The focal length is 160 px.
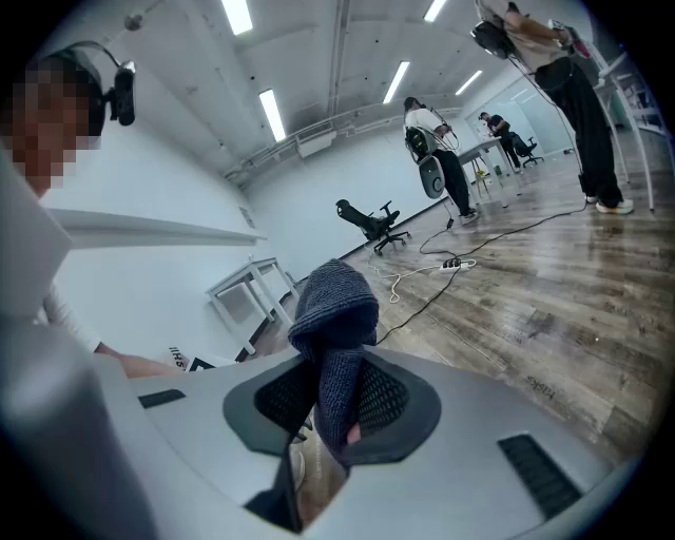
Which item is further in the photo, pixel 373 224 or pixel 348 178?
pixel 348 178

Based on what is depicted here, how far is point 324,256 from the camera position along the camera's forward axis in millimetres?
3914

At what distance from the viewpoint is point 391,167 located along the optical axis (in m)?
3.638

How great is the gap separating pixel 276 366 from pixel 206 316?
5.486 ft

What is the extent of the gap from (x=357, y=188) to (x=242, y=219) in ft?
8.940

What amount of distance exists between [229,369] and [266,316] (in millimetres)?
2466

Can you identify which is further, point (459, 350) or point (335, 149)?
point (335, 149)

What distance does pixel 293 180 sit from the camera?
11.623ft

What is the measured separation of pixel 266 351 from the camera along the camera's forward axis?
1343 millimetres

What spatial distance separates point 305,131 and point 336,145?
1.122 meters

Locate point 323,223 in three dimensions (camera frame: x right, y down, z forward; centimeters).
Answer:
(-30.7, -108.7, 378.7)

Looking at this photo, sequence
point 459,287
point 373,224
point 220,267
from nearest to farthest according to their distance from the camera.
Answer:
point 459,287 < point 220,267 < point 373,224

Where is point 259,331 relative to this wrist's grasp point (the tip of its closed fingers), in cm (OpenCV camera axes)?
(-98.0, 77.8, 178.1)

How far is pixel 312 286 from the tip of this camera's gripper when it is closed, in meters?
0.044

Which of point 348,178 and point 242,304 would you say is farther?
point 348,178

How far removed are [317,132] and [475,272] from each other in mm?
3652

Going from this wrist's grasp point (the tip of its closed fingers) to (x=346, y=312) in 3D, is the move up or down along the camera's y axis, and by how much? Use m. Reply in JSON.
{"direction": "up", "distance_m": 0.030}

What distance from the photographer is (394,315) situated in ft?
2.957

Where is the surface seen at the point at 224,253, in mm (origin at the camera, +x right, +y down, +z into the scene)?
(-1581, -201, 1994)

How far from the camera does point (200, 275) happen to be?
1.383 m

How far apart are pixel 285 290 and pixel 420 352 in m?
3.193

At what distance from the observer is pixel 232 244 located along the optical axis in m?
2.346

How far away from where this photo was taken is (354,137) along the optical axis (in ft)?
11.219

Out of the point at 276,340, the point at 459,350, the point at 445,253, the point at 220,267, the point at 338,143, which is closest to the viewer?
the point at 459,350

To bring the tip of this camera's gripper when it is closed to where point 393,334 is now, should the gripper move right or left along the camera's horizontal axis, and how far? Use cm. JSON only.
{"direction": "right", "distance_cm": 30.4}

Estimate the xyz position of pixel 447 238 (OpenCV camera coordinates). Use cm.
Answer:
(120.0, -31.1, 150.1)

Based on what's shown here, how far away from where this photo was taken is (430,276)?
1055mm
